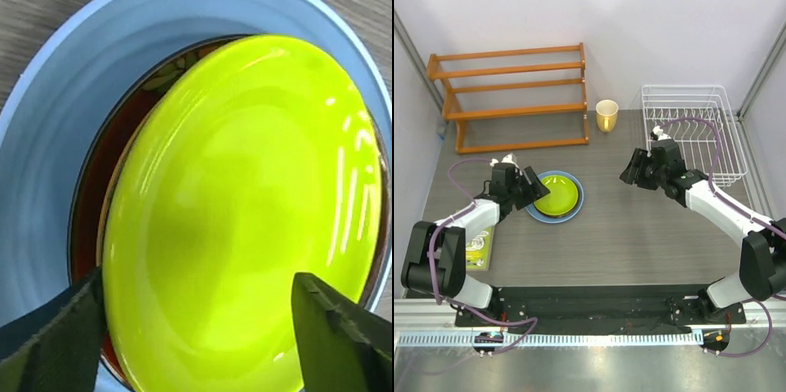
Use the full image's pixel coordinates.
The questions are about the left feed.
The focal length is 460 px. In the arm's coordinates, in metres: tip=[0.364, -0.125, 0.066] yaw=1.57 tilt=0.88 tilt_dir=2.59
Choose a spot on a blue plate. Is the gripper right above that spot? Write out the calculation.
Blue plate: pixel (31, 174)
Going straight down, the gripper lands at: (185, 272)
Gap right in the picture ≈ -0.044 m
Gap up in the picture ≈ 0.033 m
Picture right, in the arm's axes = (cos(yaw), sin(yaw)) = (cos(1.57), sin(1.57)) = (0.001, 1.000)
Picture up, in the arm's axes = (-sin(yaw), cos(yaw)) = (-1.000, 0.001)
Move = gap right × picture right + gap up × picture up = -0.044 × (0.001, 1.000) + 0.033 × (-1.000, 0.001) = (-0.033, -0.044) m
Goal = tip + move = (0.364, -0.125) + (-0.033, -0.044) = (0.331, -0.169) m
Length of the move = √((-0.033)² + (-0.044)²) = 0.055 m
Lined up (within 0.02 m)? 0.055 ≥ 0.02, so no
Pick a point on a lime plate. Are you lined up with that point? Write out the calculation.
Lime plate: pixel (243, 227)
Going straight down, the gripper lands at: (185, 272)
Gap right in the picture ≈ 0.028 m
Gap up in the picture ≈ 0.012 m
Picture right, in the arm's axes = (cos(yaw), sin(yaw)) = (cos(1.57), sin(1.57)) = (0.001, 1.000)
Picture up, in the arm's axes = (-sin(yaw), cos(yaw)) = (-1.000, 0.001)
Move = gap right × picture right + gap up × picture up = 0.028 × (0.001, 1.000) + 0.012 × (-1.000, 0.001) = (-0.012, 0.028) m
Goal = tip + move = (0.364, -0.125) + (-0.012, 0.028) = (0.352, -0.097) m
Length of the move = √((-0.012)² + 0.028²) = 0.030 m
Lined up (within 0.02 m)? 0.030 ≥ 0.02, so no
